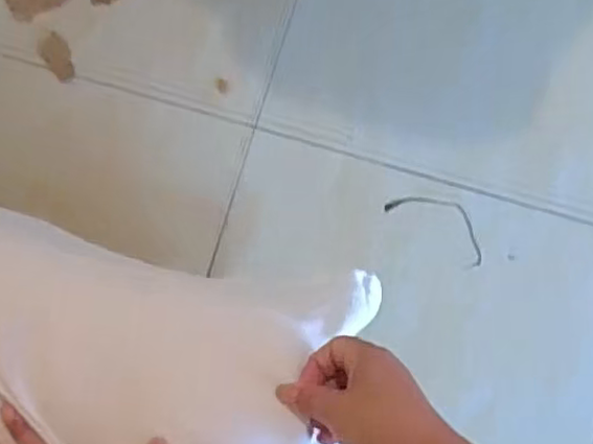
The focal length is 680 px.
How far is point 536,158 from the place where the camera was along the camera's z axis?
943 mm

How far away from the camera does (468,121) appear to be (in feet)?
3.185

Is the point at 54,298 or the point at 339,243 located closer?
the point at 54,298

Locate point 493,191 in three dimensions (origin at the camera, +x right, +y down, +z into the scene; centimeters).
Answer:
(27.1, -4.2, 92.9)

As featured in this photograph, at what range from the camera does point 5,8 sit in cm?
99.1

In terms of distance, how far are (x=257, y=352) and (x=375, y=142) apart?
544mm

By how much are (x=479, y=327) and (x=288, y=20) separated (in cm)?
51.5

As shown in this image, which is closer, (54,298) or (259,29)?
(54,298)

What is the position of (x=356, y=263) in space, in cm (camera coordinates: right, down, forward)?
(8.5, 5.9, 96.9)

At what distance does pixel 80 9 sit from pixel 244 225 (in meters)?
0.398

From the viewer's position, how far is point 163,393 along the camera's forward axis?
47.9cm

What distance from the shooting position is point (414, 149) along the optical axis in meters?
0.972

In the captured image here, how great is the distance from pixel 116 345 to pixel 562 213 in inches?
25.80

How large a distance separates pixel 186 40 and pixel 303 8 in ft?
0.581

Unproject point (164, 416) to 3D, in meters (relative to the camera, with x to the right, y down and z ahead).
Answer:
(-0.091, 0.134, 0.476)

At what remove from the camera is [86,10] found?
3.240 feet

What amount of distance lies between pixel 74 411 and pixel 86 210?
50.7cm

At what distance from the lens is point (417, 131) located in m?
0.975

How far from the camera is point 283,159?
973mm

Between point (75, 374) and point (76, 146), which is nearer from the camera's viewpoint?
point (75, 374)

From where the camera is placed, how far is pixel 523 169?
945 mm
